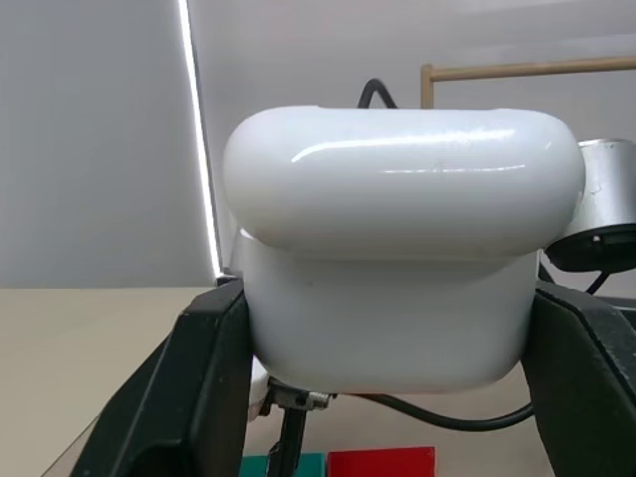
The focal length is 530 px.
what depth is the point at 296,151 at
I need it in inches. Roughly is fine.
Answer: 3
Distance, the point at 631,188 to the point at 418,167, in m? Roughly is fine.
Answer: 0.28
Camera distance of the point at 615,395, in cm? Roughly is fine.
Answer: 6
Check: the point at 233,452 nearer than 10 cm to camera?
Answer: Yes
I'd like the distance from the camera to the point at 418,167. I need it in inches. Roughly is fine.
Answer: 3
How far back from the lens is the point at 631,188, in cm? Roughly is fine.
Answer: 30
